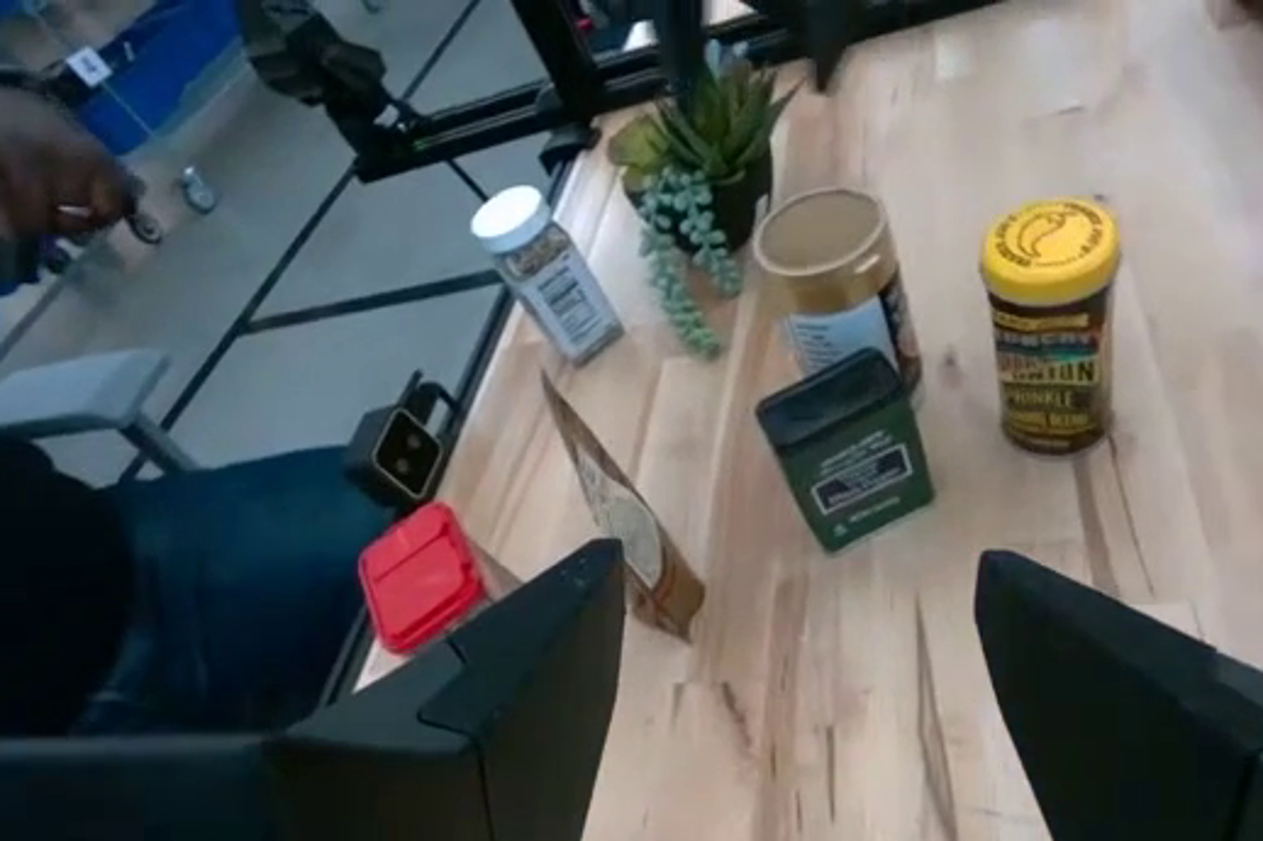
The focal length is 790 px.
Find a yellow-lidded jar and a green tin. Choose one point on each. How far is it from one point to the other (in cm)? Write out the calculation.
Yellow-lidded jar: pixel (1052, 247), depth ~ 28.6 cm
Green tin: pixel (839, 425), depth ~ 30.8 cm
Difference across the image ~ 9.8 cm
Depth difference = 30.8 - 28.6 = 2.2 cm
Distance = sqrt(difference across the image**2 + depth difference**2) = sqrt(9.8**2 + 2.2**2) = 10.0 cm
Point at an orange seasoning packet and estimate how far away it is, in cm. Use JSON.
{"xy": [666, 588], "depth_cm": 33.8}
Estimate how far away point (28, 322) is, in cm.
274.9
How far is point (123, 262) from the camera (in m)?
3.09
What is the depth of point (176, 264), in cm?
288.7
